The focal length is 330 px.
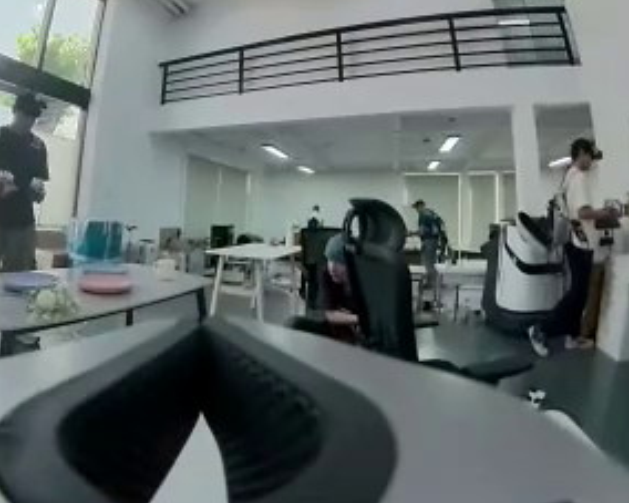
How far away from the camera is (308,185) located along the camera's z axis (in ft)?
25.370

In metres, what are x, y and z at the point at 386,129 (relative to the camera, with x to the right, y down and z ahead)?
(1.129, -1.743, 4.900)

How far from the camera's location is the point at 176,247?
557.9cm

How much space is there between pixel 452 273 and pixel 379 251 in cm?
351.7

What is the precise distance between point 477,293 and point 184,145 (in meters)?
5.224

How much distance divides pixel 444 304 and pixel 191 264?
3960 millimetres

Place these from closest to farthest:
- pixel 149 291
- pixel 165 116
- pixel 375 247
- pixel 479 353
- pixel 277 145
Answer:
pixel 375 247, pixel 149 291, pixel 479 353, pixel 165 116, pixel 277 145

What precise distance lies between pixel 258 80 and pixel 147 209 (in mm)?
2763

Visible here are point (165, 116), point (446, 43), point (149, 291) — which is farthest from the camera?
point (165, 116)

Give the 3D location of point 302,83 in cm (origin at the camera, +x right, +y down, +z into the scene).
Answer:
(-7.3, -229.7, 430.8)

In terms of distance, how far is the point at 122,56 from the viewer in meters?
3.894

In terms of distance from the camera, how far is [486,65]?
3725mm

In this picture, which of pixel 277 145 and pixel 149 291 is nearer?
pixel 149 291

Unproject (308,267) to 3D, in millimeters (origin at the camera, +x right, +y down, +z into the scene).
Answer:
(-44, 129, 2895)

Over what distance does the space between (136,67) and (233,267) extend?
404.4 cm

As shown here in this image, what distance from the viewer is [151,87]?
4624 millimetres

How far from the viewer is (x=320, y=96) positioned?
13.604ft

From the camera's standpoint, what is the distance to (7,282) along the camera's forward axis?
94.4 centimetres

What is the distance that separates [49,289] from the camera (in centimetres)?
83.6

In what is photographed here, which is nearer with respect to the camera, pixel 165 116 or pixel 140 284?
pixel 140 284

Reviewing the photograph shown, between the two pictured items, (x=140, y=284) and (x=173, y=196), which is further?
(x=173, y=196)

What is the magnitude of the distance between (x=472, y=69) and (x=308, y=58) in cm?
214.5

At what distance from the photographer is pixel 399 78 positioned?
3.904 meters
